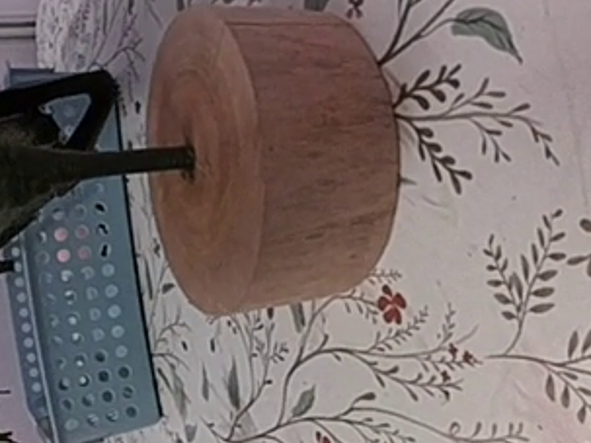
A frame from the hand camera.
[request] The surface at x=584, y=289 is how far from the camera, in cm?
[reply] 15.0 centimeters
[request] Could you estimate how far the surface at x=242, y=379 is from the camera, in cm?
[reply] 33.7 centimeters
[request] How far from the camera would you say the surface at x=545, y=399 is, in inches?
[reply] 6.5 inches
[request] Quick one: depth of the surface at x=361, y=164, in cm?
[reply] 20.0 centimeters
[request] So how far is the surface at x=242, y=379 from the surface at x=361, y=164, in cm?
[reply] 17.6 centimeters
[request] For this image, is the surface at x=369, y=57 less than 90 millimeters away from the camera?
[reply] no
